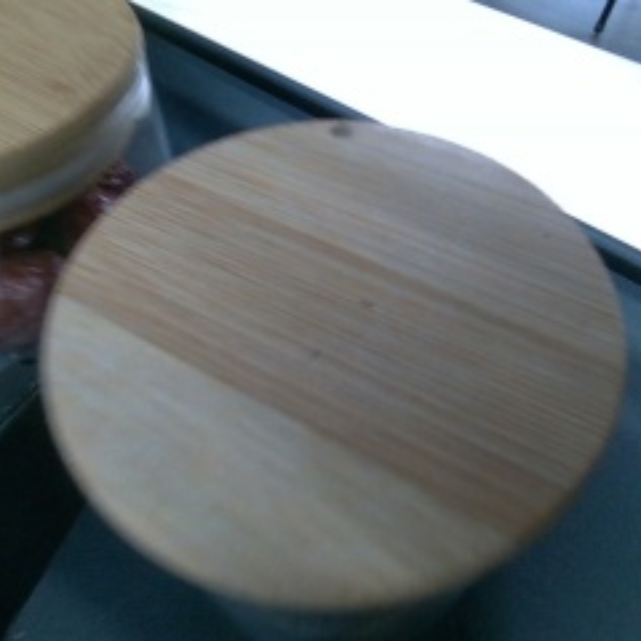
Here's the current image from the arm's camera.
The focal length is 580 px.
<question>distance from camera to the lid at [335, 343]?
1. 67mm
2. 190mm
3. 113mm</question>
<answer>1. 67mm</answer>
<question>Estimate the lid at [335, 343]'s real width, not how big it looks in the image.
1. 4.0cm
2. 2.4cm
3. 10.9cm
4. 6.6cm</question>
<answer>4. 6.6cm</answer>
